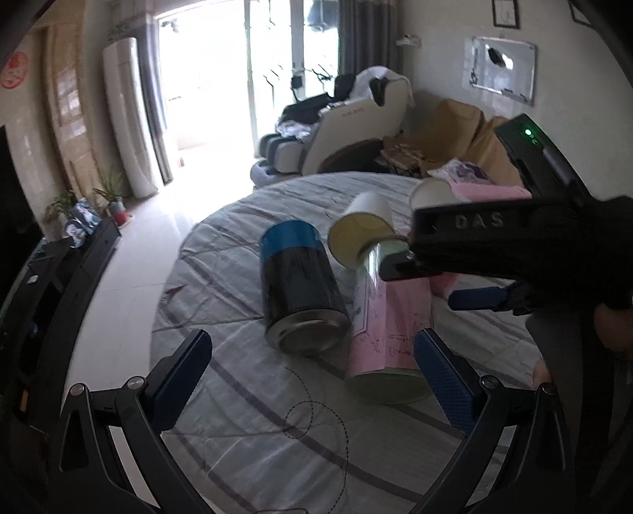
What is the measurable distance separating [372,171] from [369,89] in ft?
2.295

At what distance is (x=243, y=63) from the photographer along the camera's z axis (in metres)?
1.921

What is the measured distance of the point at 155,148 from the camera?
6.376ft

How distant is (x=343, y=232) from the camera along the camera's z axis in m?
0.241

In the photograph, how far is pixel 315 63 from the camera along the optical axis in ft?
6.574

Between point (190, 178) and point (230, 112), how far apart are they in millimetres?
943

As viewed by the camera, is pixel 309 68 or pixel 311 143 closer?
pixel 311 143

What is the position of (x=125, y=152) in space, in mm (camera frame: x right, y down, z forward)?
(-1760, -1024, 1650)

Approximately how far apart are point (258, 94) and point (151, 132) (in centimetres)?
120.5

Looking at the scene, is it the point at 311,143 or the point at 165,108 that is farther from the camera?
the point at 165,108

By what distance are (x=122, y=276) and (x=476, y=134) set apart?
2.542 metres

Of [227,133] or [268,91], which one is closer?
[268,91]

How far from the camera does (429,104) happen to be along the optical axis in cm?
172.0

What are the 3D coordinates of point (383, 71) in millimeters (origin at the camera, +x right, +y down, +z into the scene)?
(604, -1567, 1509)

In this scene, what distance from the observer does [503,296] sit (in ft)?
0.461

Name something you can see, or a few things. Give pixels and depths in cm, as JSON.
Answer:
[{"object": "shiny metal-bottomed blue-and-black canister", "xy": [297, 289], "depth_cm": 17.2}]

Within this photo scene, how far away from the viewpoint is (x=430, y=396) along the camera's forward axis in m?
0.155

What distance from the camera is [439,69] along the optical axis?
1394 mm
